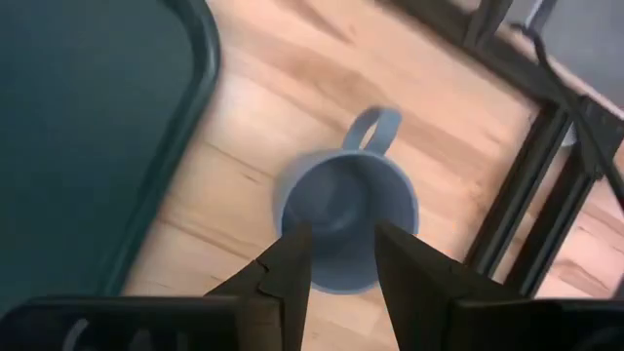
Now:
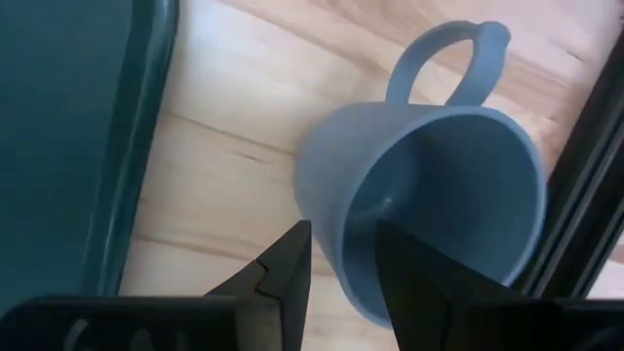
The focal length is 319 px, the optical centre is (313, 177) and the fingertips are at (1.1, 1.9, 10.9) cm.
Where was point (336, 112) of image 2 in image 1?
[309, 153]
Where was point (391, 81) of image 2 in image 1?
[346, 137]
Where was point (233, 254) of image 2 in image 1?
[220, 245]
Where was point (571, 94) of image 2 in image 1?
[493, 168]
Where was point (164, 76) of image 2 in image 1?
[202, 116]
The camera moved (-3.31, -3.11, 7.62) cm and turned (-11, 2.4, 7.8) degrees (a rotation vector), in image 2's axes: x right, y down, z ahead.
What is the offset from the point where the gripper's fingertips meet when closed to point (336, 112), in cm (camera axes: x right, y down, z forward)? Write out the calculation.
Same point in image 1: (309, 153)
Lens distortion: small
Corrected for the turn = (309, 153) rotated by (11, -2.4, -7.8) degrees = (288, 92)
Parallax in x = 288 - 336 = -48 px
Pixels from centre = 288 - 313 = -25 px
Depth = (focal length * move right - pixels from centre * move ahead) / parallax = (319 * (-3.31) - (-25) * 7.62) / (-48) = (-1055.89 - (-190.5)) / (-48) = -865.39 / (-48) = 18.0 cm
Right of the camera = (x - centre x) * depth / focal length = (336 - 313) * 18.0 / 319 = 1.3 cm
Down from the camera = (y - centre y) * depth / focal length = (112 - 177) * 18.0 / 319 = -3.7 cm
Offset = (right, down, depth) - fingertips = (1.3, -3.7, 18.0) - (1.1, 1.9, 10.9) = (0.2, -5.6, 7.1) cm
Would the fingertips close on that exact spot? no
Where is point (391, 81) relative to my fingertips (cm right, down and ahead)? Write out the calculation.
Same point in image 1: (346, 137)
Lens distortion: small
Corrected for the turn = (346, 137) rotated by (11, -2.4, -7.8) degrees = (323, 69)
Parallax in x = 323 - 391 = -68 px
Pixels from centre = 323 - 313 = 10 px
Depth = (focal length * move right - pixels from centre * move ahead) / parallax = (319 * (-3.31) - 10 * 7.62) / (-68) = (-1055.89 - 76.2) / (-68) = -1132.09 / (-68) = 16.6 cm
Right of the camera = (x - centre x) * depth / focal length = (391 - 313) * 16.6 / 319 = 4.1 cm
Down from the camera = (y - centre y) * depth / focal length = (81 - 177) * 16.6 / 319 = -5.0 cm
Offset = (right, down, depth) - fingertips = (4.1, -5.0, 16.6) - (1.1, 1.9, 10.9) = (3.0, -6.9, 5.7) cm
Would the fingertips close on that exact spot? no
